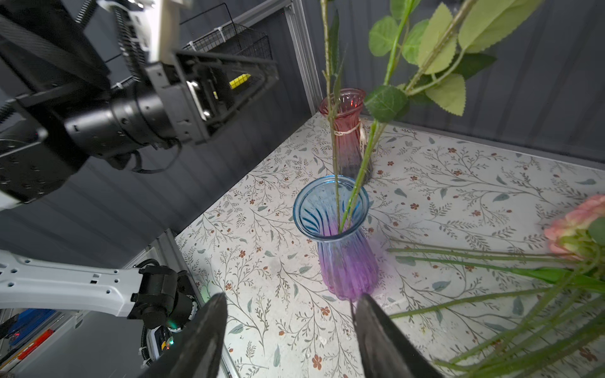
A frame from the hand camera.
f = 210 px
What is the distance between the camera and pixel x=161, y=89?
approx. 17.1 cm
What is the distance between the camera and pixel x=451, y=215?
approx. 43.5 cm
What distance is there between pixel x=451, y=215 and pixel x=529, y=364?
approx. 22.6 cm
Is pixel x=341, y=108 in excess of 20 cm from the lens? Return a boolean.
true
